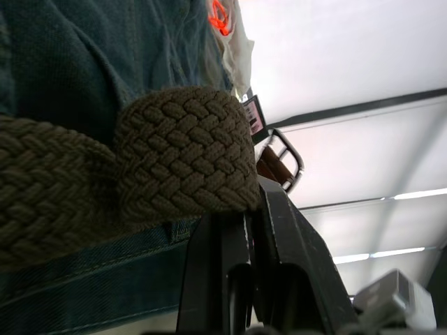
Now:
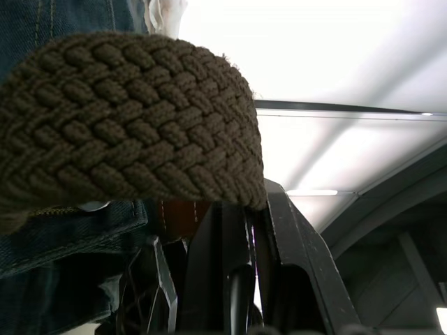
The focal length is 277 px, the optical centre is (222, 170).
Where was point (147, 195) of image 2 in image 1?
on the gripper
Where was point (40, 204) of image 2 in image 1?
on the gripper
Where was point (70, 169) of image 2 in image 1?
on the gripper
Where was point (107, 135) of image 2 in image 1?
on the gripper
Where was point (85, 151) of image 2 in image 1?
on the gripper
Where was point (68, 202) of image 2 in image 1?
on the gripper
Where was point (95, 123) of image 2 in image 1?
on the gripper
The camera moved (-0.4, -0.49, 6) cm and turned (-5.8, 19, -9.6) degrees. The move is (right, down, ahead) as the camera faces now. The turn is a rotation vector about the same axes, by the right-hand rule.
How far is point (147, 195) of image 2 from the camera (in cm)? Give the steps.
In image 1: it moves with the camera, so can't triangulate
Depth by eye ≈ 6.0 cm
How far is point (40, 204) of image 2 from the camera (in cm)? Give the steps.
In image 1: it moves with the camera, so can't triangulate
Depth by eye ≈ 6.2 cm
